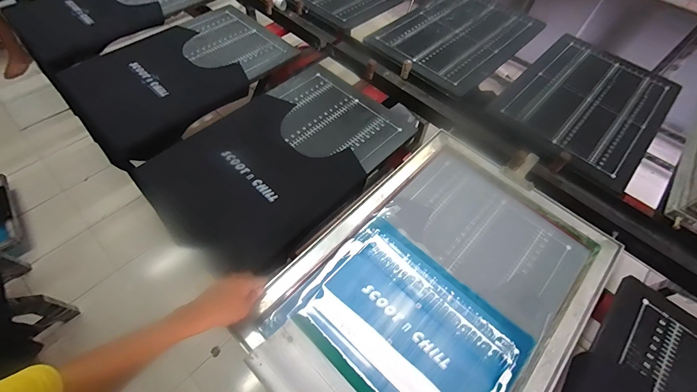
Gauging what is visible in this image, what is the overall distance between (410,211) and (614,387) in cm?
46.8

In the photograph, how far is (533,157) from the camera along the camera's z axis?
2.397ft

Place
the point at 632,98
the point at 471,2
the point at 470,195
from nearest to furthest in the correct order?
the point at 470,195 < the point at 632,98 < the point at 471,2

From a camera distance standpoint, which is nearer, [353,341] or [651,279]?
[353,341]

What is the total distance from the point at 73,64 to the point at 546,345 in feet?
4.425

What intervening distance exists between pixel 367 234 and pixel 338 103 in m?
0.404

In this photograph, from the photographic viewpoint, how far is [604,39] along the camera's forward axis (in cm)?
186.7

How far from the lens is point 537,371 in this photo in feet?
1.730

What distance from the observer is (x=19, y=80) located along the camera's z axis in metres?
1.817

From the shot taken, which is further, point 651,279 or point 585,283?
point 651,279

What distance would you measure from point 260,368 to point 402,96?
2.483ft

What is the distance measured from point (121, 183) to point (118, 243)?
31.3 cm

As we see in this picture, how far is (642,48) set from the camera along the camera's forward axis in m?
1.736

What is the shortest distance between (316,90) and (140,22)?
0.661 meters

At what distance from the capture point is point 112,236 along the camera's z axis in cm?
147.9

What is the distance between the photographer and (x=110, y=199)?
1.543 meters

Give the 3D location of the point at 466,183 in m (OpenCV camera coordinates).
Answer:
(0.286, -0.031, 0.755)

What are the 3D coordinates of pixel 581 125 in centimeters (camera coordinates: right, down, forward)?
(64.2, -19.3, 86.2)

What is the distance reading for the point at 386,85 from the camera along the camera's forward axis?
91.7 centimetres

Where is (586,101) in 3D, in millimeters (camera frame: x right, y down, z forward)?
(696, -275, 913)

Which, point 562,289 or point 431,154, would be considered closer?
point 562,289

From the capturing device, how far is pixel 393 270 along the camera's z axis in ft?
2.082

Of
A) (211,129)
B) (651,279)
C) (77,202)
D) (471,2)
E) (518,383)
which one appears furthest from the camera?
(77,202)
